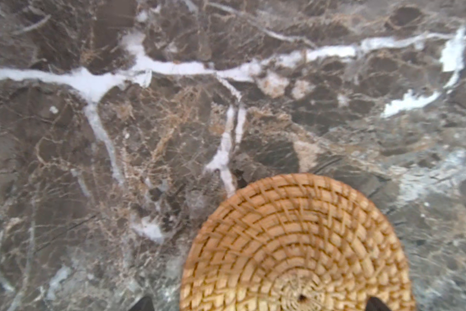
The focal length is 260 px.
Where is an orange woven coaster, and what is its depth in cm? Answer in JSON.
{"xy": [297, 251], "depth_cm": 12.1}
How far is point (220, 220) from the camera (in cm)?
12.0
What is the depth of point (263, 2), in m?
0.126
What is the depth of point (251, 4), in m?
0.125
